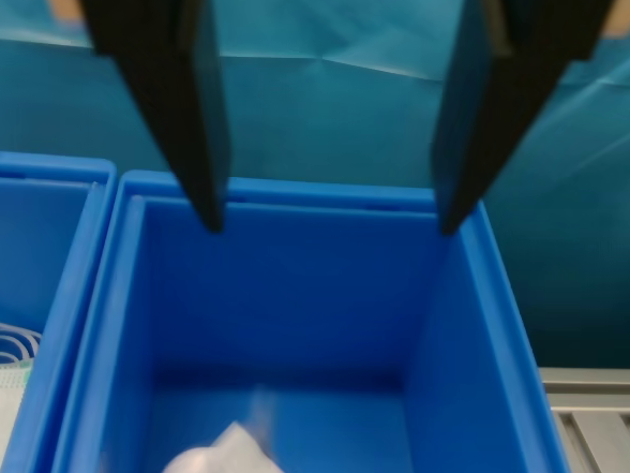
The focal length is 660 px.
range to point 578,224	51 centimeters.
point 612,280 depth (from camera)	55 centimeters.
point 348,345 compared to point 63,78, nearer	Point 348,345.
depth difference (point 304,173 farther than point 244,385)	10 centimeters.
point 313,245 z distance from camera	28 centimeters.
